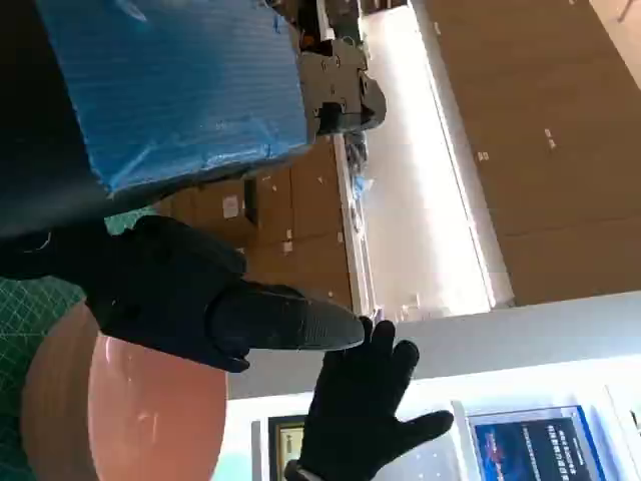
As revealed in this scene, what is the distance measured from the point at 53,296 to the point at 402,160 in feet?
7.061

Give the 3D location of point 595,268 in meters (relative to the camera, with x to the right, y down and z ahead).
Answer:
(1.129, 0.102, 1.590)

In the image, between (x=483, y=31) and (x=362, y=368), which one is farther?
(x=483, y=31)

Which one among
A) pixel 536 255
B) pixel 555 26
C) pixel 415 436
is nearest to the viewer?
pixel 415 436

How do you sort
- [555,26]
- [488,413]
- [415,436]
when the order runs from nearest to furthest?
[415,436], [488,413], [555,26]

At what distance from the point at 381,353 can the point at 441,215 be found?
1.854 meters

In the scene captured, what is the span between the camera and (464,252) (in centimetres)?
199.0

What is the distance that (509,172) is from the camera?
1.860 m

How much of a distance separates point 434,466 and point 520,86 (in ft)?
6.214

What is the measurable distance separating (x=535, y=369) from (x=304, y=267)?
1161 millimetres

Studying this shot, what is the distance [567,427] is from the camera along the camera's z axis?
985 millimetres

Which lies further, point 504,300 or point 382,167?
point 382,167

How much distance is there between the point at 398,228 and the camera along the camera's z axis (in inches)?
83.82

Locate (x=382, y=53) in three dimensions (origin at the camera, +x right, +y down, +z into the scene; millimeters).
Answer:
(430, -1296, 2674)

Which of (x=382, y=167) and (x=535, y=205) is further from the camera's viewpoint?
(x=382, y=167)

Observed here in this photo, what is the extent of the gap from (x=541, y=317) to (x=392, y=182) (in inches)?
53.71

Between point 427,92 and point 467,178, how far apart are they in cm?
78.0

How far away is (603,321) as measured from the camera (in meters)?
0.958

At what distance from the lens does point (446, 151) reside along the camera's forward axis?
7.385 feet

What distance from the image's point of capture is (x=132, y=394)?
328 millimetres

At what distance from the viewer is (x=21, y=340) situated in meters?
0.288

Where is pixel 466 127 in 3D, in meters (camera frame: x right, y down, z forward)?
(0.760, -0.596, 2.022)

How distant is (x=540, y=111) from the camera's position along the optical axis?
196.2 centimetres
